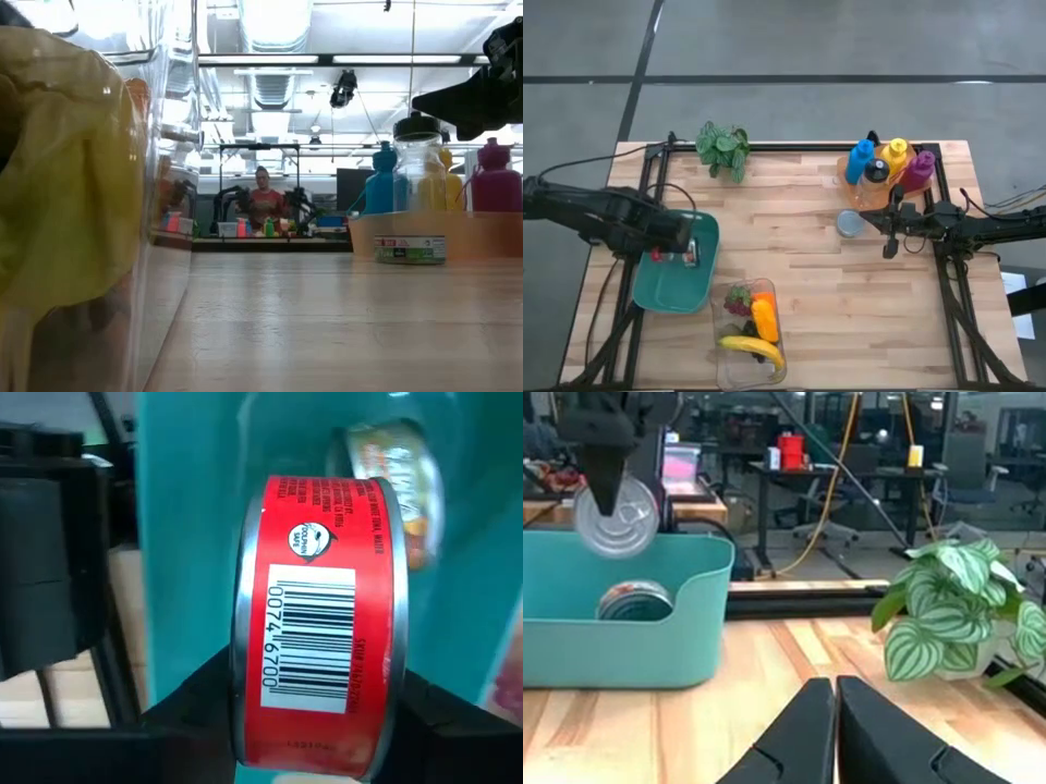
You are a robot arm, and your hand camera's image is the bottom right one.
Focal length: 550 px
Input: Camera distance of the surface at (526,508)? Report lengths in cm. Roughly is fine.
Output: 158
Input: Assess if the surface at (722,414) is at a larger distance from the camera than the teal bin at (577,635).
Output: Yes.
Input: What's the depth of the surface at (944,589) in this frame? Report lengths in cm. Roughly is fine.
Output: 53
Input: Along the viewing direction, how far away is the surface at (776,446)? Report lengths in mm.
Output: 4278
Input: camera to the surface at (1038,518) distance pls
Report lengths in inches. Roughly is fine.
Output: 202
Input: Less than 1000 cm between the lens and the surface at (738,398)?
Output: Yes.
